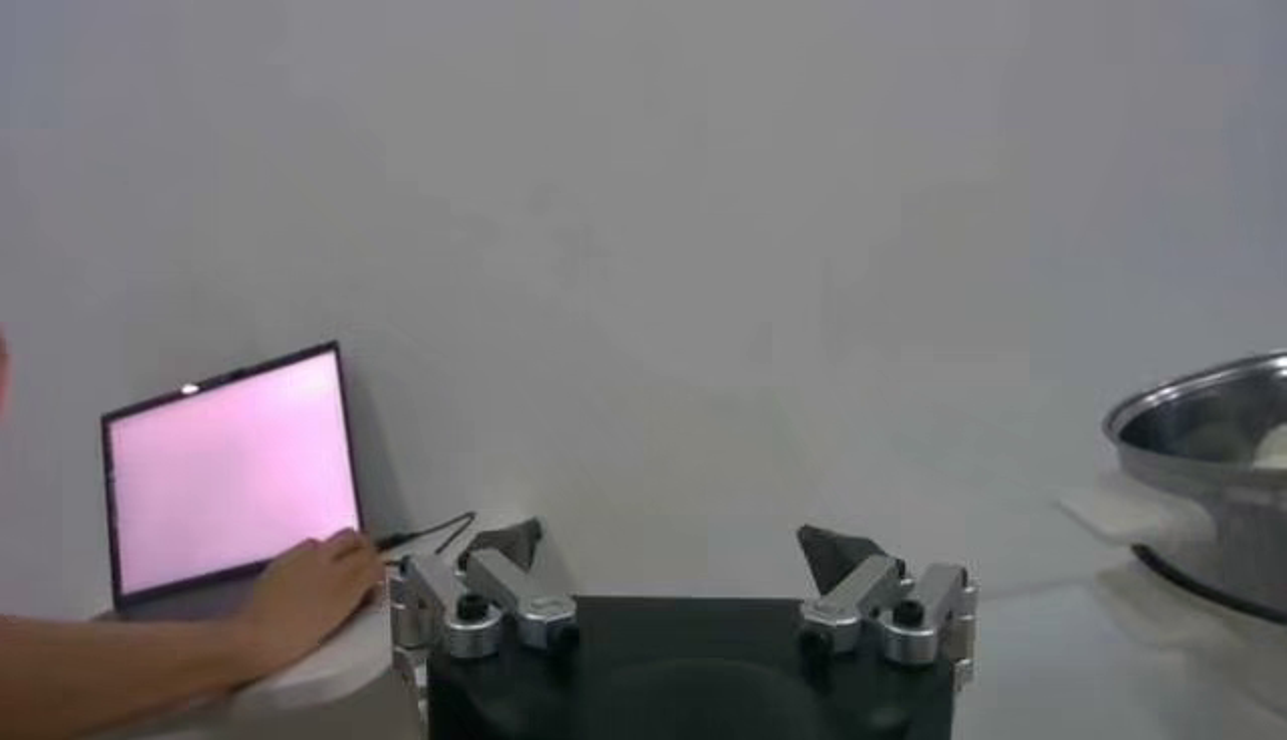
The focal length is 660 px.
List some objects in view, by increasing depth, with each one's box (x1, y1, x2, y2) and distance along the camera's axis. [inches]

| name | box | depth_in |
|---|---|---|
| silver metal pot | [1104, 352, 1287, 613] | 17.2 |
| laptop | [103, 342, 362, 621] | 30.5 |

